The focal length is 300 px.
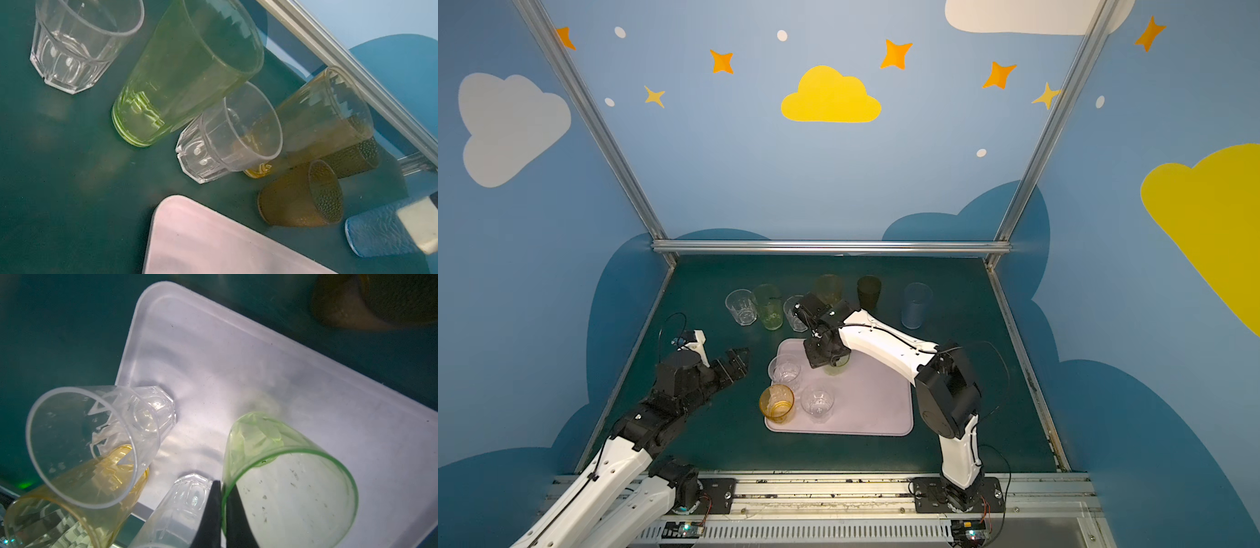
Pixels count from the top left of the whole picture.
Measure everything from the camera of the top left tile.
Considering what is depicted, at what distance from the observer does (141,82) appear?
0.243 m

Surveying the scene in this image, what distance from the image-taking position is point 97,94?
28.9cm

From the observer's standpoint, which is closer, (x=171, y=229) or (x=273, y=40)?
(x=171, y=229)

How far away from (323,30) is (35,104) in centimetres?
47.8

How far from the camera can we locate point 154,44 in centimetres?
22.6

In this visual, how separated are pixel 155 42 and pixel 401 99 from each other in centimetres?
63.9

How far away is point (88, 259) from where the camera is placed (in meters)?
0.220

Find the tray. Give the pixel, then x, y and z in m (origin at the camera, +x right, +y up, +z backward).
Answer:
[199,254], at (-0.022, -0.113, -0.299)

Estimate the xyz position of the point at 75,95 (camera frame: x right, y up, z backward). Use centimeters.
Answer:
(-14.0, 3.8, -27.1)

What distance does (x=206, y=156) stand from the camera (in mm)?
303

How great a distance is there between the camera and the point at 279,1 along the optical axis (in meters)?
0.506

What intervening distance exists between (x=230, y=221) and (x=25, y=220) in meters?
0.212

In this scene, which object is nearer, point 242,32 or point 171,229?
point 242,32

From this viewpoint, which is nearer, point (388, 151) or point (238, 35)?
point (238, 35)

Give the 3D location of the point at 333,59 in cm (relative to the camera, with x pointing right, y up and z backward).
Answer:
(19.1, 12.3, -59.0)

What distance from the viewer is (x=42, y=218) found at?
0.678 feet

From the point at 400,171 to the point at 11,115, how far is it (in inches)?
33.99

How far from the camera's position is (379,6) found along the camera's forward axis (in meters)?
0.561
